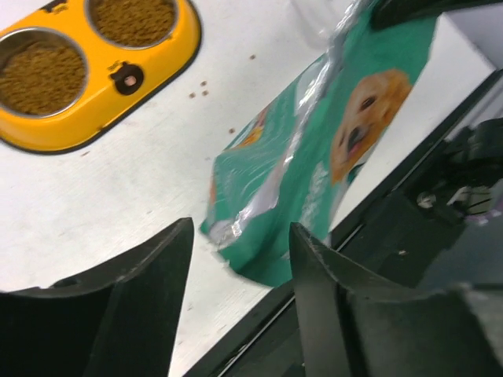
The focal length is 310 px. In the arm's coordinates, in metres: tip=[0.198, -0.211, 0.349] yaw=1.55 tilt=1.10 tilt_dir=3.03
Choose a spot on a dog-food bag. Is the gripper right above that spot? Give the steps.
Dog-food bag: pixel (287, 170)
Where the gripper would land: (239, 227)
Gap right in the picture ≈ 0.020 m
Gap up in the picture ≈ 0.025 m
Picture right, in the arm's axes = (cos(yaw), sin(yaw)) = (cos(1.55), sin(1.55)) = (0.021, 1.000)
Picture up, in the arm's axes = (-sin(yaw), cos(yaw)) = (-1.000, 0.021)
Move = gap right * picture right + gap up * picture up = 0.020 * (0.021, 1.000) + 0.025 * (-1.000, 0.021) = (-0.025, 0.021) m
Target = tip + move = (0.198, -0.211) + (-0.025, 0.021) = (0.173, -0.190) m
Distance to move = sqrt((-0.025)^2 + 0.021^2) = 0.033 m
Lined up (within 0.02 m)? 0.033 >= 0.02, so no
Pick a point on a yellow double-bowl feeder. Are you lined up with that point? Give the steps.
Yellow double-bowl feeder: pixel (75, 74)
Where the gripper would land: (239, 227)
Gap right in the picture ≈ -0.207 m
Gap up in the picture ≈ 0.243 m
Picture right, in the arm's axes = (cos(yaw), sin(yaw)) = (cos(1.55), sin(1.55)) = (0.021, 1.000)
Picture up, in the arm's axes = (-sin(yaw), cos(yaw)) = (-1.000, 0.021)
Move = gap right * picture right + gap up * picture up = -0.207 * (0.021, 1.000) + 0.243 * (-1.000, 0.021) = (-0.247, -0.202) m
Target = tip + move = (0.198, -0.211) + (-0.247, -0.202) = (-0.049, -0.413) m
Distance to move = sqrt((-0.247)^2 + (-0.202)^2) = 0.319 m
Lined up (within 0.02 m)? 0.319 >= 0.02, so no
